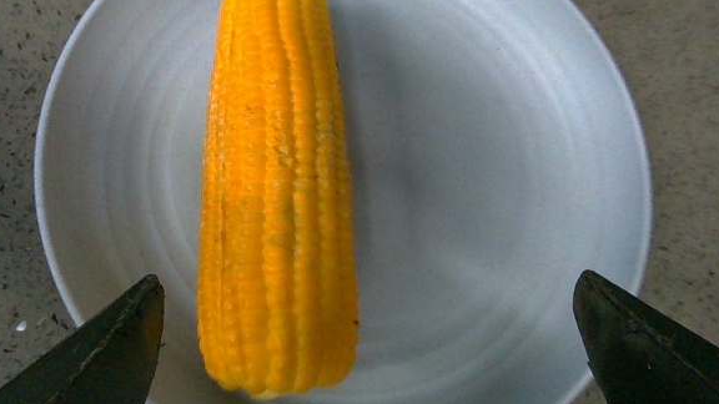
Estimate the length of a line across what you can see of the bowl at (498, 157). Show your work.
Actual size: about 21.7 cm
Opposite edges: (35, 180), (648, 180)
Apparent size = 648 - 35 = 613 px
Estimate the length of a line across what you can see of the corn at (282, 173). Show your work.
Actual size: about 4.7 cm
Opposite edges: (204, 173), (348, 173)
Apparent size = 348 - 204 = 144 px
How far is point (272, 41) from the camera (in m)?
0.166
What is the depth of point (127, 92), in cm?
18.8
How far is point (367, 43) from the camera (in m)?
0.217
